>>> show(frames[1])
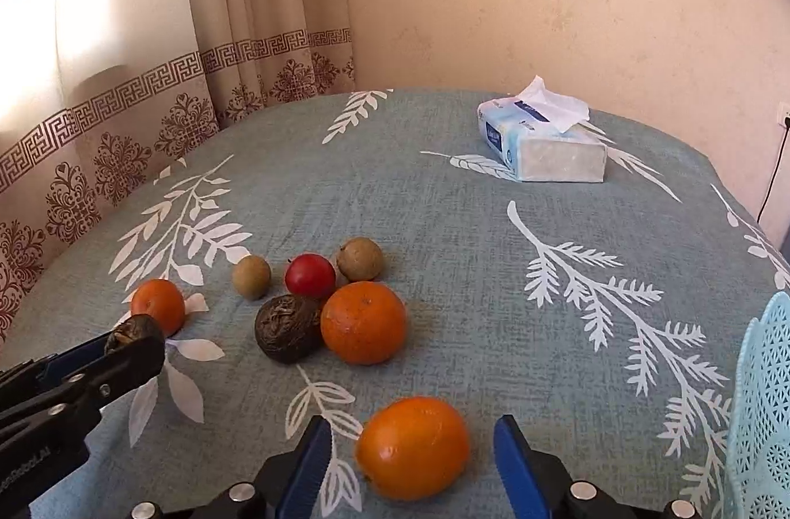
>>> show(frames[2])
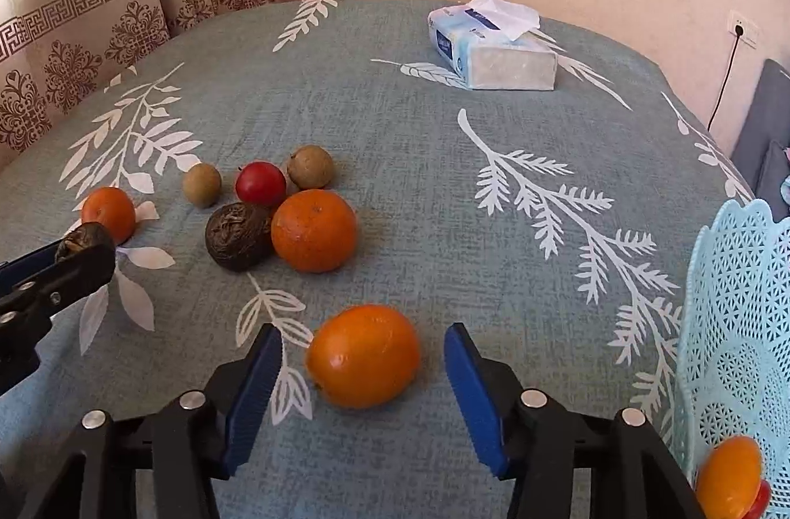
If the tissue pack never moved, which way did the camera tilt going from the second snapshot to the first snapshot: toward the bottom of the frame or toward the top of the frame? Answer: toward the top of the frame
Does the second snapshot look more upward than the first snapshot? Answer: no
